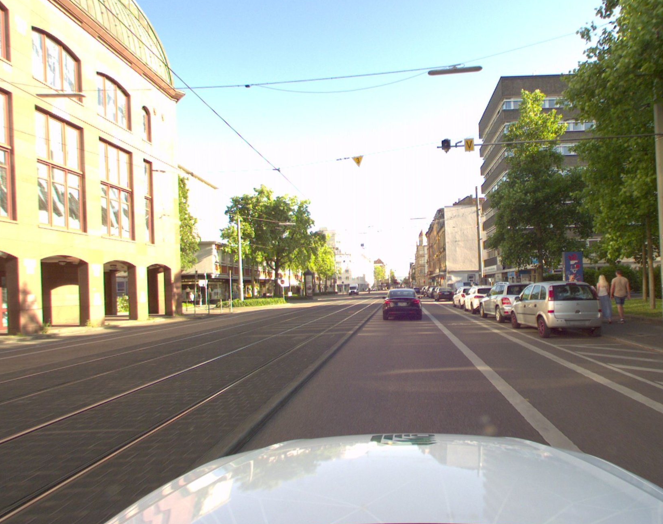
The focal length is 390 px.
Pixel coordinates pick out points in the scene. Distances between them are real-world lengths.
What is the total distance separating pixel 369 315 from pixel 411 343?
30.9ft

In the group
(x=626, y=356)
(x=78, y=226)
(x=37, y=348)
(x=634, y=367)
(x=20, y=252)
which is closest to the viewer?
(x=634, y=367)

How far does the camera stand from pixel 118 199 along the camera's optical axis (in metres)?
26.2

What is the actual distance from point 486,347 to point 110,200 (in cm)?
2375

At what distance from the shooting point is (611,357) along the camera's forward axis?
23.2ft

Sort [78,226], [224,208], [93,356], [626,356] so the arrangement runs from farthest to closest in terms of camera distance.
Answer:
[224,208] → [78,226] → [93,356] → [626,356]

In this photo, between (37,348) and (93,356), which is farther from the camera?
(37,348)

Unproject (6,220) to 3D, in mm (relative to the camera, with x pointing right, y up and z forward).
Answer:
(-13441, 1632, 19440)

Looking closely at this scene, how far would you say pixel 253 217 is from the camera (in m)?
56.2

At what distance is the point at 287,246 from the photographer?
202 ft

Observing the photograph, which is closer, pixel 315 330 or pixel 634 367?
pixel 634 367

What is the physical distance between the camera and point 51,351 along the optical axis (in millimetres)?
15204

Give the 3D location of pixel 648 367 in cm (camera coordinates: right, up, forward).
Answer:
(576, -188, 616)

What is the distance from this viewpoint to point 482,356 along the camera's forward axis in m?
8.04

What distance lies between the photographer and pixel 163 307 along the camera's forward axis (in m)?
34.0

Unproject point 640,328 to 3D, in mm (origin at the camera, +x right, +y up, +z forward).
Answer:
(9319, -1962, 10283)

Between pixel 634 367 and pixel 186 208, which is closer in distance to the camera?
pixel 634 367

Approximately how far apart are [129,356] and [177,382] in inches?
175

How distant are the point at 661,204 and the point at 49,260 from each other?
27681 mm

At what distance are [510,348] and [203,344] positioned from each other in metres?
8.92

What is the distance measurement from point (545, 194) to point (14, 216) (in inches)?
1071

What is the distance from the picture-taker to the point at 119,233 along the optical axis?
26023 millimetres

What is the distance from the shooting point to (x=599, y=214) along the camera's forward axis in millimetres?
14537
